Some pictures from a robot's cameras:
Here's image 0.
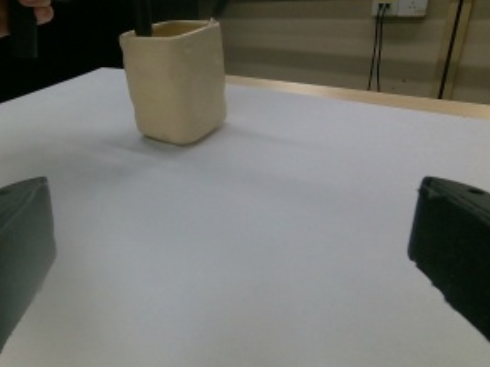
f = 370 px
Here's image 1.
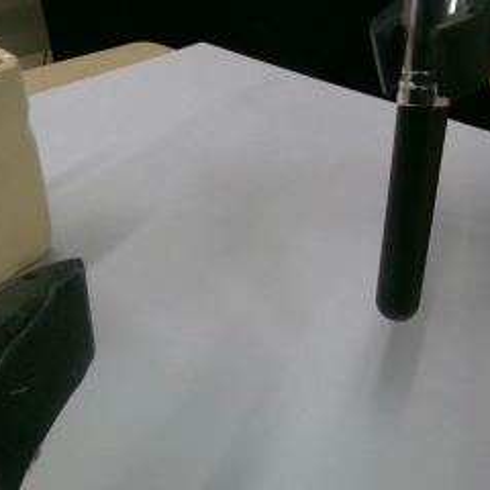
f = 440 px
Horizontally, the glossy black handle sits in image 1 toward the right.
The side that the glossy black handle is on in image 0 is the left.
